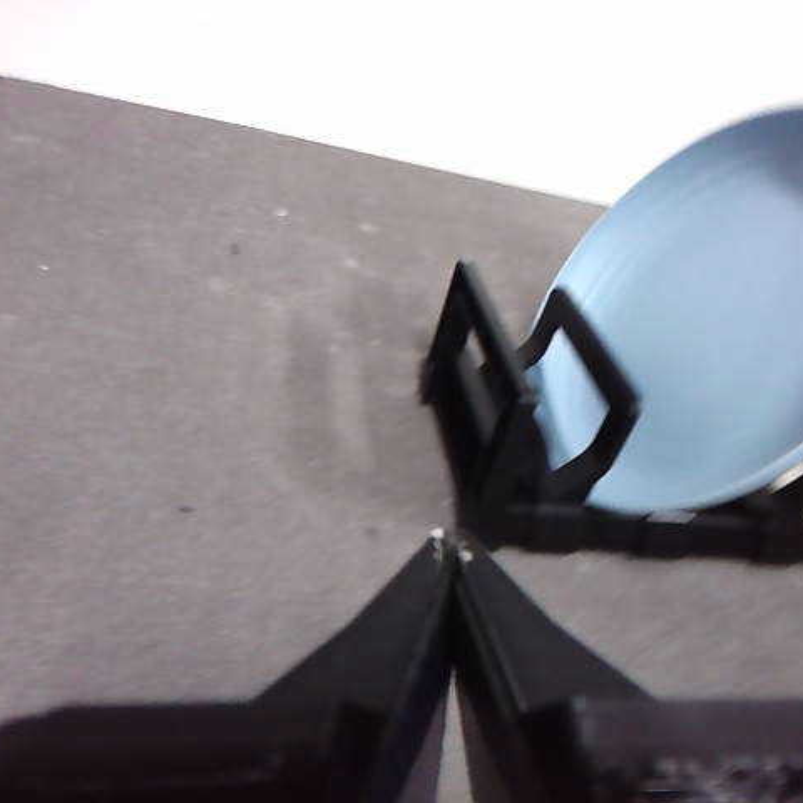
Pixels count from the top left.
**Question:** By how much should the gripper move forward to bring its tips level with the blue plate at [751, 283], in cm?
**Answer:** 23.8 cm.

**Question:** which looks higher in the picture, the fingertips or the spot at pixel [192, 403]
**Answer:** The spot at pixel [192, 403].

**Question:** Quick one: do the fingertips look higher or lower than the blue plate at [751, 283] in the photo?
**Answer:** Lower.

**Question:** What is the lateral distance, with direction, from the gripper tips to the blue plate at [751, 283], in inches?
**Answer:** 5.5 in right.

